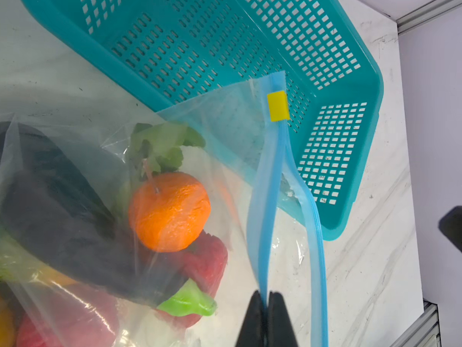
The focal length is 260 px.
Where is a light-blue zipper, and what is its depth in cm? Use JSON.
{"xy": [267, 215], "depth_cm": 10.3}
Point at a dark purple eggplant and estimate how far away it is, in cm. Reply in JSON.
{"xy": [68, 222], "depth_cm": 18.1}
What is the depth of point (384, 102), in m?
0.602
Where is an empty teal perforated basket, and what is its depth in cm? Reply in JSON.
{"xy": [186, 17], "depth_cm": 31.7}
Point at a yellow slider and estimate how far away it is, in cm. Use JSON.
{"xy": [277, 106], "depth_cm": 13.3}
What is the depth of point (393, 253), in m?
0.581
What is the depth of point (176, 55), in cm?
30.8
